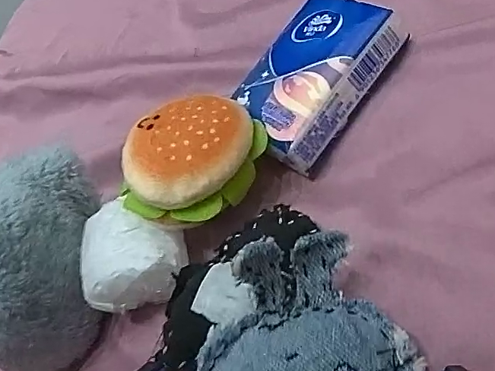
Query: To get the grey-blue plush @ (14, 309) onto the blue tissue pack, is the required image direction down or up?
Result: up
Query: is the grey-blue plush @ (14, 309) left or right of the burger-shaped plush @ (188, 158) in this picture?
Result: left
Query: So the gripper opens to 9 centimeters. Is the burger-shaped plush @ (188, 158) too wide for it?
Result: no
